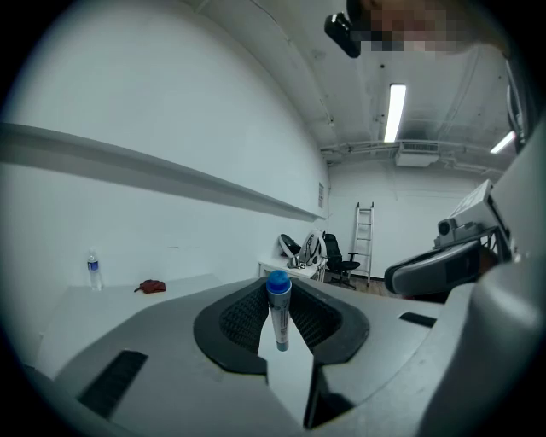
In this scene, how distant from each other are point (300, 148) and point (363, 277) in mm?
3071

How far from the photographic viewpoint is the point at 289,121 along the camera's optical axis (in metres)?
1.44

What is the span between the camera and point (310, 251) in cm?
125.6

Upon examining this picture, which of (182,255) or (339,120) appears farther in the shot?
(339,120)

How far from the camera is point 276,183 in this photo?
4.169 ft

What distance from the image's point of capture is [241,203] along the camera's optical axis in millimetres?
1086

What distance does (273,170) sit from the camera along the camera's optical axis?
3.989 ft

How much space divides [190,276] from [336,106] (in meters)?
2.73

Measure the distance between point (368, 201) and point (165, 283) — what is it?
3.66 meters

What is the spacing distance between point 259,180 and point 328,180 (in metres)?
2.70

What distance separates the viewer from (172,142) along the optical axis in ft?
1.64

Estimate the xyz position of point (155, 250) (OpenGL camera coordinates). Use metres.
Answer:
(-0.674, -0.188, -0.572)

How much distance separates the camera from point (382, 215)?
2.45m

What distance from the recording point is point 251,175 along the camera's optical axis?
3.214 ft

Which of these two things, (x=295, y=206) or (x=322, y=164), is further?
(x=322, y=164)

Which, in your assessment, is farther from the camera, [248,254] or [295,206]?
[295,206]

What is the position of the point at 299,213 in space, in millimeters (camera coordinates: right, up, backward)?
(407, 63, -2051)
